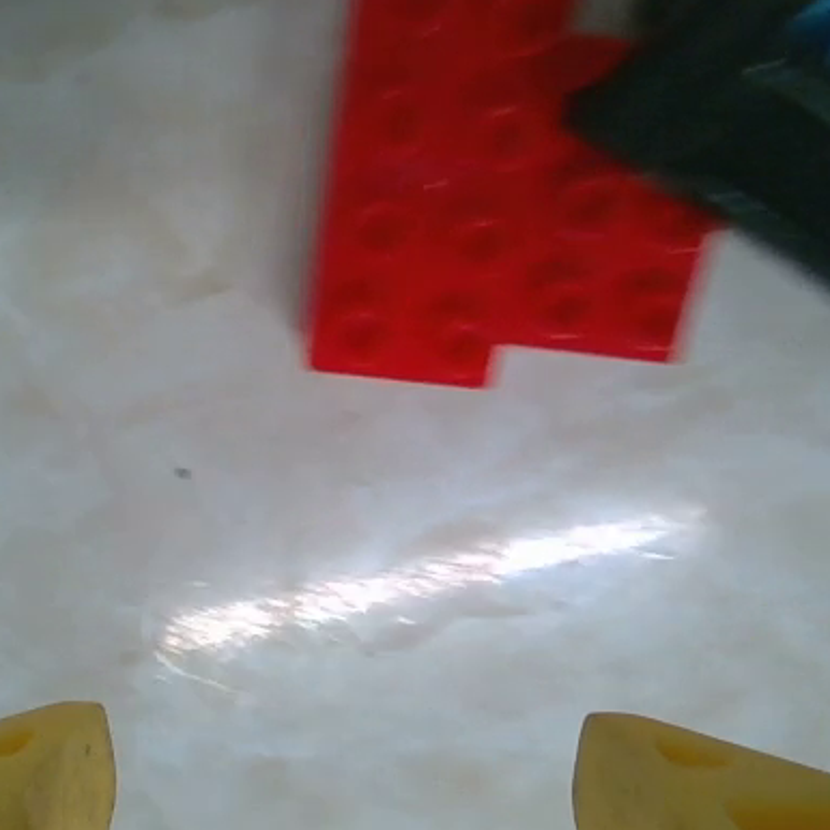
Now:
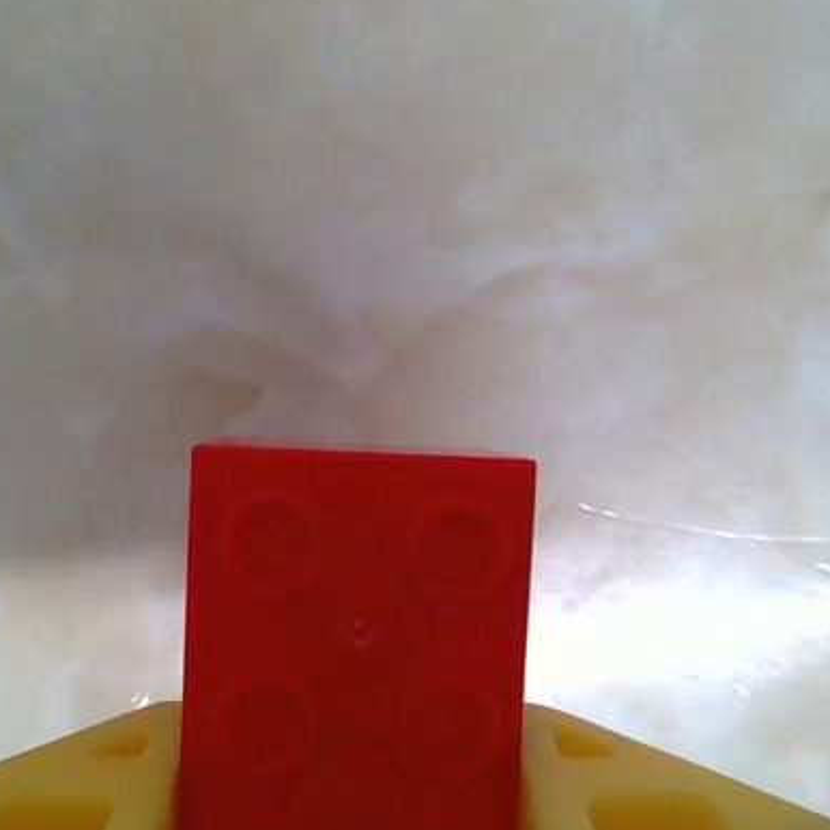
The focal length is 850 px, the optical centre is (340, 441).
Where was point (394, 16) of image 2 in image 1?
out of view
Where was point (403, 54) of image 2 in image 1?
out of view
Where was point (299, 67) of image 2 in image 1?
out of view
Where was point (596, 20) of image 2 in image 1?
out of view
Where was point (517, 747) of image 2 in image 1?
on the gripper
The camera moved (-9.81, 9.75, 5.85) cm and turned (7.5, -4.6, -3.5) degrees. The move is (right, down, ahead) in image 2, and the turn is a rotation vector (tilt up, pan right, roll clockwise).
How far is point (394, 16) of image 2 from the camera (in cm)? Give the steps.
Same point in image 1: out of view, so can't triangulate
Estimated depth ≈ 10.4 cm
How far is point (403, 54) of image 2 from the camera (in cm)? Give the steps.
Same point in image 1: out of view, so can't triangulate
Estimated depth ≈ 10.5 cm
